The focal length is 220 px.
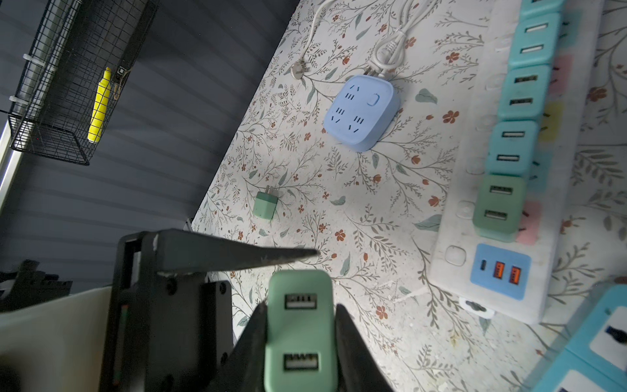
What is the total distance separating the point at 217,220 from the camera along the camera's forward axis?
1.896 feet

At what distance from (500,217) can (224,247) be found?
0.189 m

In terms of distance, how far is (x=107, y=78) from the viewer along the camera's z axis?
362mm

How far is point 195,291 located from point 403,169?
0.267 meters

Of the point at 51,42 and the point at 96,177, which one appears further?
the point at 96,177

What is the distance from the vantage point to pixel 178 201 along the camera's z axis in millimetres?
663

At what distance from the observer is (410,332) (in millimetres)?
238

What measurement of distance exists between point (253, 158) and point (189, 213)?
313mm

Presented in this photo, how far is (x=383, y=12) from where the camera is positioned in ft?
1.266

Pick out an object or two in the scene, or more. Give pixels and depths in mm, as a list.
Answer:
- white strip (451,237): 212 mm
- tabletop (373,210): 303 mm
- plug (300,339): 78 mm

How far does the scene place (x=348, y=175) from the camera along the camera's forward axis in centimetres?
34.5

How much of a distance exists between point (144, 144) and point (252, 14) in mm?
424

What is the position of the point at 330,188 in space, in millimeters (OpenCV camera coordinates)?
(46, -4, 363)

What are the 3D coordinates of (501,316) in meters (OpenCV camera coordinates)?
(0.180, 0.105, 0.197)

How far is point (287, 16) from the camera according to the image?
632 mm

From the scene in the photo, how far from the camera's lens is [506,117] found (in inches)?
6.75

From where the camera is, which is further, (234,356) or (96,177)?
(96,177)

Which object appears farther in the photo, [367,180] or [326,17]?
[326,17]
